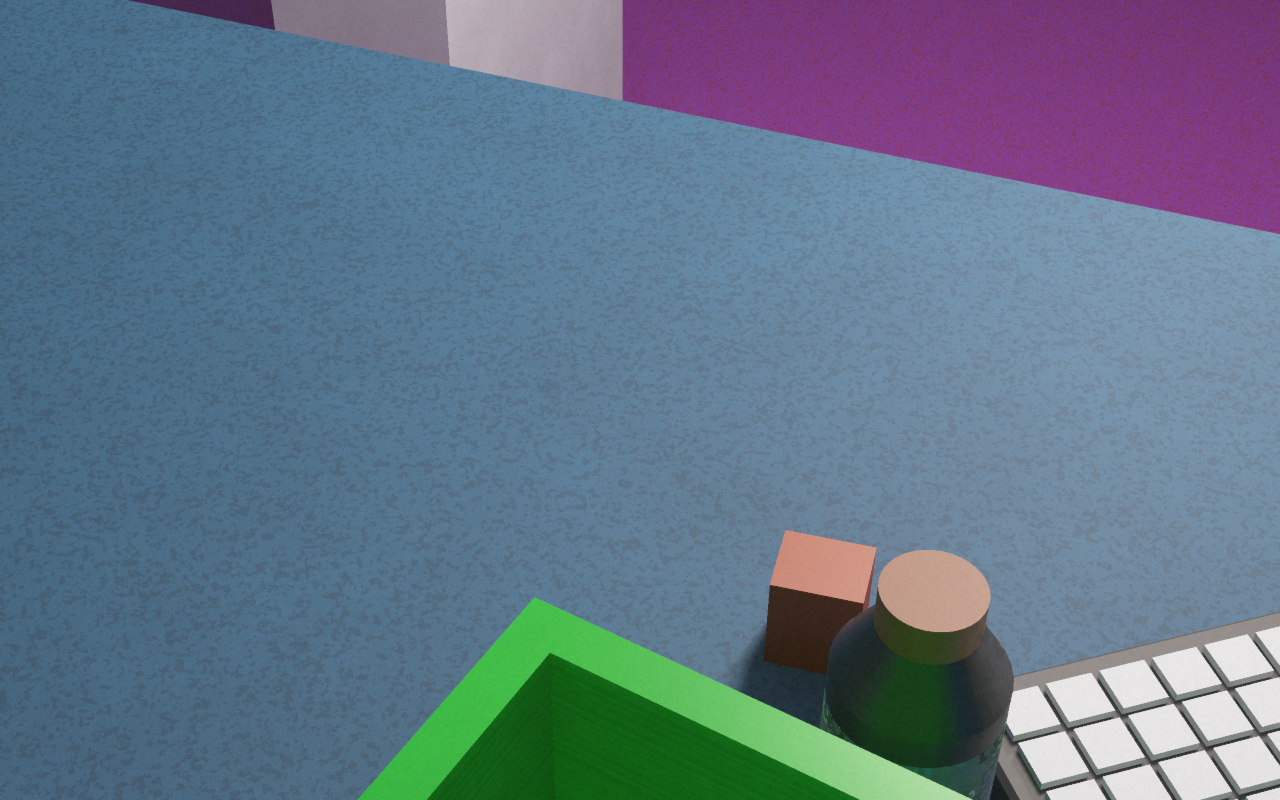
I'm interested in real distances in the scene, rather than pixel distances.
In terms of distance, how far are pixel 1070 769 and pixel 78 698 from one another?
31.8 cm

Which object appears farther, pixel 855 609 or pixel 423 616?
pixel 423 616

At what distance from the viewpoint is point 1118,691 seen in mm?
575

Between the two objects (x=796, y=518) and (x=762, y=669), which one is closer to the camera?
(x=762, y=669)

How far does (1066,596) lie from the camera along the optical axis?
62.8 cm

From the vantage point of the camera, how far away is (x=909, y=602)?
0.48 meters

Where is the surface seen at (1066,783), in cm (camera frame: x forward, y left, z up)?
(55.1, -13.0, -11.7)

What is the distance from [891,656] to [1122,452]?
0.765 ft

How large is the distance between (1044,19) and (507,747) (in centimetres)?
206.2

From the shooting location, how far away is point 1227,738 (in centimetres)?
56.3

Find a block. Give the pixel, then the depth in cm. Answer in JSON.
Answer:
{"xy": [814, 598], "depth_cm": 57.9}

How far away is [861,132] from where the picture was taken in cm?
209.2

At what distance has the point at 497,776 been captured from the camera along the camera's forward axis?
38.3 centimetres

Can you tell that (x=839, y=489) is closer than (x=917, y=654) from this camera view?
No

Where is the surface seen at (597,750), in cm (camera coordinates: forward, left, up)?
(39.7, 0.9, -7.7)

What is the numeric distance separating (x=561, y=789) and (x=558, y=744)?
16 mm

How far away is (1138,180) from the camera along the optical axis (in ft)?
6.64

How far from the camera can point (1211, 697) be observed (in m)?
0.57
